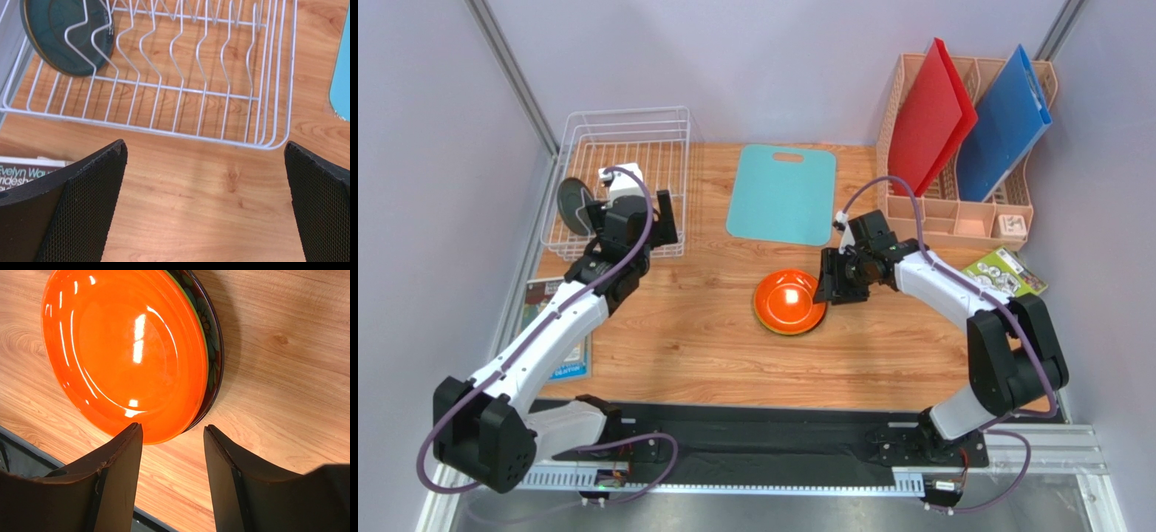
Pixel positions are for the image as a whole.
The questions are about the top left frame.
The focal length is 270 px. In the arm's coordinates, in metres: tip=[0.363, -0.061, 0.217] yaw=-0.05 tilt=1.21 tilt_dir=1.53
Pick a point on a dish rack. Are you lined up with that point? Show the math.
Dish rack: pixel (278, 55)
Going straight down, the gripper lands at: (206, 182)
Error right in the picture: about 0.100 m
Error up in the picture: about 0.178 m
Picture right, in the arm's axes = (cos(yaw), sin(yaw)) = (cos(-0.05), sin(-0.05)) = (0.999, -0.050)
Picture up, in the arm's axes = (-sin(yaw), cos(yaw)) = (0.050, 0.999)
Move = error right * picture right + error up * picture up = 0.100 * (0.999, -0.050) + 0.178 * (0.050, 0.999) = (0.109, 0.173) m
New position = tip + move = (0.363, -0.061) + (0.109, 0.173) = (0.472, 0.112) m
Distance to move = sqrt(0.109^2 + 0.173^2) = 0.204 m
Lined up (within 0.02 m)? 0.204 >= 0.02, so no
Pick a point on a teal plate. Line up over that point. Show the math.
Teal plate: pixel (54, 11)
Going straight down, the gripper lands at: (206, 182)
Error right in the picture: about -0.181 m
Error up in the picture: about 0.184 m
Picture right, in the arm's axes = (cos(yaw), sin(yaw)) = (cos(-0.05), sin(-0.05)) = (0.999, -0.050)
Picture up, in the arm's axes = (-sin(yaw), cos(yaw)) = (0.050, 0.999)
Move = error right * picture right + error up * picture up = -0.181 * (0.999, -0.050) + 0.184 * (0.050, 0.999) = (-0.172, 0.193) m
New position = tip + move = (0.363, -0.061) + (-0.172, 0.193) = (0.191, 0.132) m
Distance to move = sqrt((-0.172)^2 + 0.193^2) = 0.259 m
Lined up already (within 0.02 m)? 0.259 >= 0.02, so no
